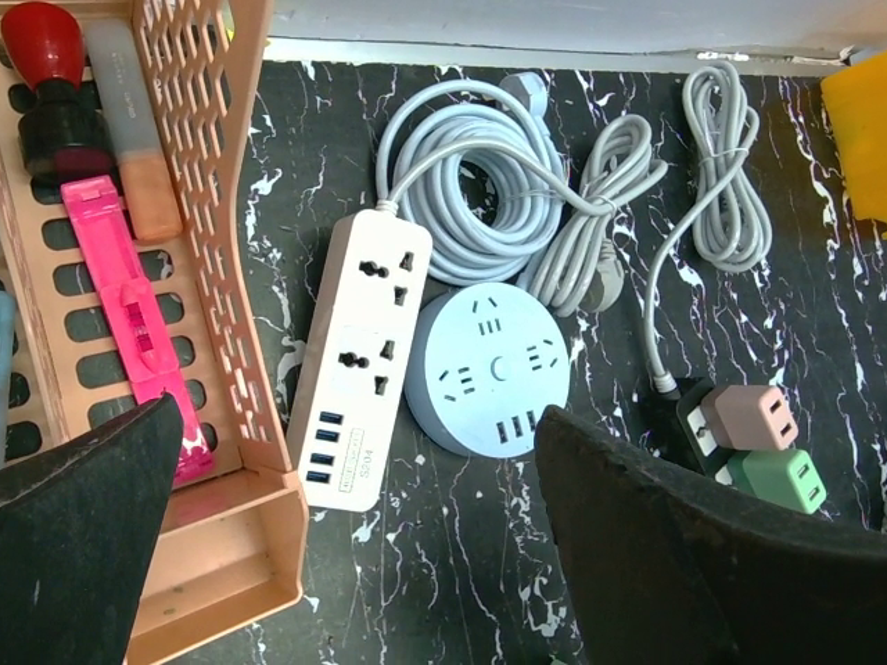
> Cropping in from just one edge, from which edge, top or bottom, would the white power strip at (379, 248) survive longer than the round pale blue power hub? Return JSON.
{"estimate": "bottom"}
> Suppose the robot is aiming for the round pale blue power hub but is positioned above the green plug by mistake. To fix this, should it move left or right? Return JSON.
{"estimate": "left"}
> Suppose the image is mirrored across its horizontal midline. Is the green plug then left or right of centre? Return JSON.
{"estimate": "right"}
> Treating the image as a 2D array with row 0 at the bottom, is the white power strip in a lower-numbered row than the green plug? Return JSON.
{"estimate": "no"}
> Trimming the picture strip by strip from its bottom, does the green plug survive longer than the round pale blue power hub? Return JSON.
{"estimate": "no"}
